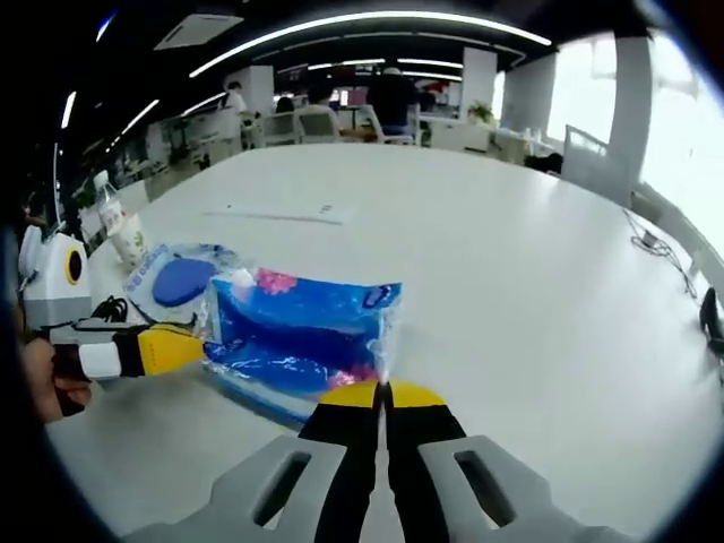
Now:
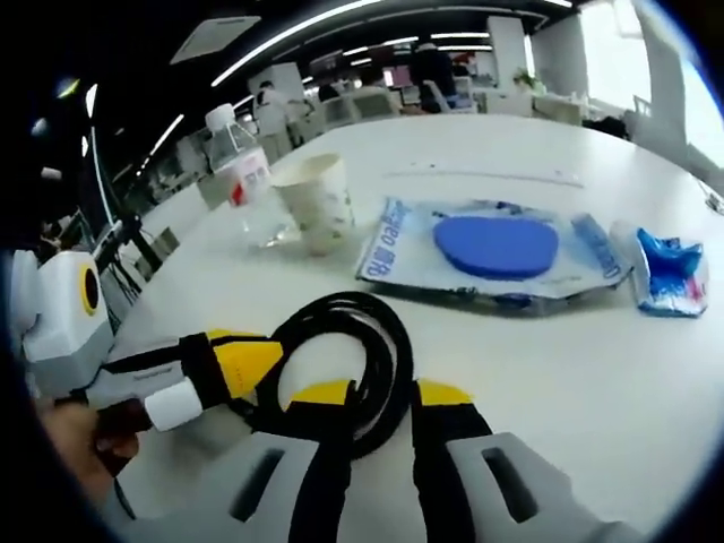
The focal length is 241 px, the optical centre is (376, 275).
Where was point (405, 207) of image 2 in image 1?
[164, 248]
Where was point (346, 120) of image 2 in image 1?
[289, 135]
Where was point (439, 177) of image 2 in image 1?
[222, 219]
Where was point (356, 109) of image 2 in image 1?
[301, 125]
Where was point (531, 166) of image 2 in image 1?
[308, 204]
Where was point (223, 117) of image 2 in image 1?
[100, 180]
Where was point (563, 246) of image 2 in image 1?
hidden
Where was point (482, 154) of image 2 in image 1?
[283, 193]
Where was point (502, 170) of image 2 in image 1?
[273, 211]
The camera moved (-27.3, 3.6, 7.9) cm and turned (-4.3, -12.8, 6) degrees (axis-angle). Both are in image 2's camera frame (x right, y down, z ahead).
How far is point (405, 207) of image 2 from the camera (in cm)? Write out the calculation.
In image 1: (164, 248)
Lens distortion: too large to triangulate
Estimated depth ≈ 21.9 cm
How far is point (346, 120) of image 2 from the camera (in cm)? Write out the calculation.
In image 1: (289, 135)
Lens distortion: too large to triangulate
Estimated depth ≈ 229.0 cm
